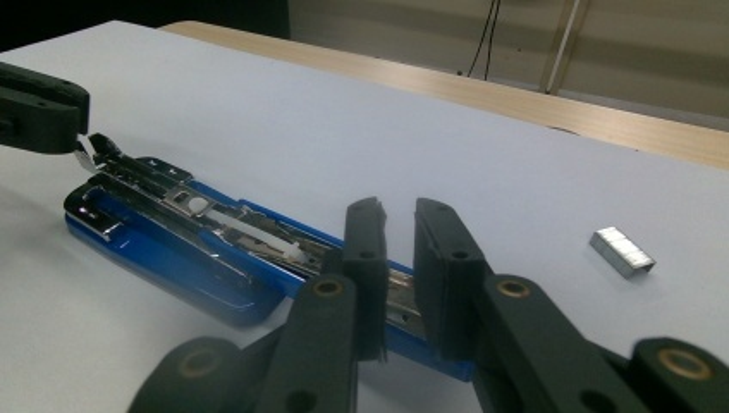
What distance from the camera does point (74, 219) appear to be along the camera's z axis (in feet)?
0.603

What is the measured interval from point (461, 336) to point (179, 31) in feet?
1.904

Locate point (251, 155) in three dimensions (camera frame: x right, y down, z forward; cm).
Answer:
(-7.4, -3.3, 24.5)

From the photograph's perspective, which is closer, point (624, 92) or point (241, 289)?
point (241, 289)

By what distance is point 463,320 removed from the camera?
7.4 centimetres

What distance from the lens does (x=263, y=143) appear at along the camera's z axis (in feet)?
0.838

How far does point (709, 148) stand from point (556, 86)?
1.122 m

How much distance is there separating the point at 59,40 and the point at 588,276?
56.9 cm

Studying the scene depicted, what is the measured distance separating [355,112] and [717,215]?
0.225m

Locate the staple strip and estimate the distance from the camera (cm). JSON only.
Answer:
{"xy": [624, 253], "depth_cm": 16.8}

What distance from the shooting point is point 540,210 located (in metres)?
0.200

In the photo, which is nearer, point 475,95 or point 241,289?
point 241,289

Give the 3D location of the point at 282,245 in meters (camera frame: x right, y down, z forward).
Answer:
(-0.031, 0.015, 0.142)

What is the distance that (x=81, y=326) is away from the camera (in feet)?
0.506

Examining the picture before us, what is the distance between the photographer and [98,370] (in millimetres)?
140

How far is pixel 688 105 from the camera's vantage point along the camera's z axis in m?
1.126

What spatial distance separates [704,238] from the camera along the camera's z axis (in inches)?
7.18
